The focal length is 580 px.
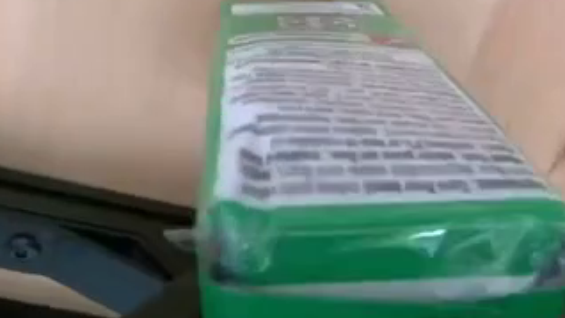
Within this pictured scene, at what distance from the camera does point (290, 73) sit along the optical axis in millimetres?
91

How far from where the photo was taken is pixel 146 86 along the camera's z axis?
17.3cm

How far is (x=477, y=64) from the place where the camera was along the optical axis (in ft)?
0.578

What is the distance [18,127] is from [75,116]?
0.059 ft

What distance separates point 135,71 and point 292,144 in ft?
0.377

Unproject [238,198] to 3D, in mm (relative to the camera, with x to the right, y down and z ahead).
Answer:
(-4, 4, 57)

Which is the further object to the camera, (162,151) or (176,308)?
(162,151)

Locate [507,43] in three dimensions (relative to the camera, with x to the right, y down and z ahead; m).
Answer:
(0.067, -0.034, 0.174)

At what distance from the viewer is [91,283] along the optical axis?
172 mm

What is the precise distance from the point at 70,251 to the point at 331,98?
0.384 feet

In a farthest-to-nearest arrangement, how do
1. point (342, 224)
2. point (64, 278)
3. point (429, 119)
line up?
point (64, 278) → point (429, 119) → point (342, 224)

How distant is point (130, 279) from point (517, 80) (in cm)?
13.3

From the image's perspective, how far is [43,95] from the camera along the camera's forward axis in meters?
0.173

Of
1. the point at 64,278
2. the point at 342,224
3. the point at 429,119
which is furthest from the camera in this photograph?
the point at 64,278

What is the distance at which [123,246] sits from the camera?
17.1cm

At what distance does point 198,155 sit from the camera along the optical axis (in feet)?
0.605

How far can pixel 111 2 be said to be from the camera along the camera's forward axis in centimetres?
16.2

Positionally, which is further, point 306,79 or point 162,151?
point 162,151

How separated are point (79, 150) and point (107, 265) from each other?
0.127 ft

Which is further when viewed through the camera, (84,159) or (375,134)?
(84,159)

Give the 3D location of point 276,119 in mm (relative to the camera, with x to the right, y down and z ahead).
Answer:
(-1, -5, 74)

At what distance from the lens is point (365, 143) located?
0.069 m

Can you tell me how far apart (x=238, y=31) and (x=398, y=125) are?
2.24 inches
